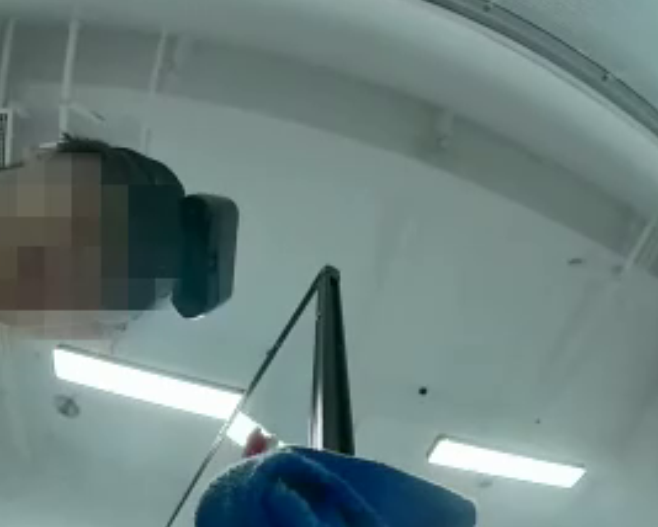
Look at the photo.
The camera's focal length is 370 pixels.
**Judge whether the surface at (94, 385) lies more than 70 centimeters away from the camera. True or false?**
True.

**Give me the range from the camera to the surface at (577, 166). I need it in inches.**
~68.1 inches.

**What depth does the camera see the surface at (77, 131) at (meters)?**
~1.686 meters.

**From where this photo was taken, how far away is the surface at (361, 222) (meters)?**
~1.887 meters.

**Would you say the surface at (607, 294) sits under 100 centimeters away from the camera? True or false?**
False.

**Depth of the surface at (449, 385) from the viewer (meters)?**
~2.101 meters.

